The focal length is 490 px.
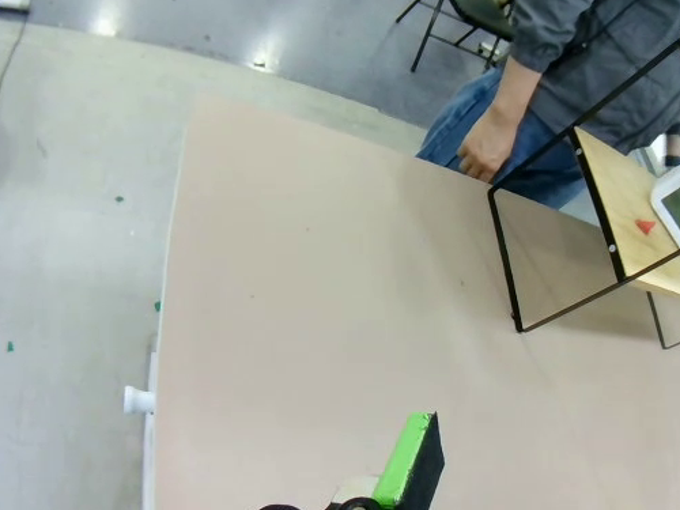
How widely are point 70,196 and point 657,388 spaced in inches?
56.11

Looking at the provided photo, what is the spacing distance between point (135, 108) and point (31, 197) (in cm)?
45.0

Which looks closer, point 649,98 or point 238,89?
point 649,98

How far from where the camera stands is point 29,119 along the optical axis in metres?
1.20

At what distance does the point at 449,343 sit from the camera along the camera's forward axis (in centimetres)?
57.9

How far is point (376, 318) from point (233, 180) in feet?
0.73

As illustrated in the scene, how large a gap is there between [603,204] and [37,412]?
112.0cm

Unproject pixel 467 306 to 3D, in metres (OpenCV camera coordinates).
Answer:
(0.166, 0.066, 0.622)

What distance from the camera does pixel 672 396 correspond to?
2.504ft

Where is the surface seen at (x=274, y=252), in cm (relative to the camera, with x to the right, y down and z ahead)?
(-7.0, -0.3, 52.0)

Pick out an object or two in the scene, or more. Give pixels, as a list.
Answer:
- shelf (635, 207)

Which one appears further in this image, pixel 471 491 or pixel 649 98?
pixel 649 98

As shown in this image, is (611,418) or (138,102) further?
(138,102)

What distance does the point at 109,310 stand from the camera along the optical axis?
1.09 m

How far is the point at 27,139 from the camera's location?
1.17 metres

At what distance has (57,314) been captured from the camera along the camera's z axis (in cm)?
102.2

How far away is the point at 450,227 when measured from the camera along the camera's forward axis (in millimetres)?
677

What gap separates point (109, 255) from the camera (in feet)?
3.79
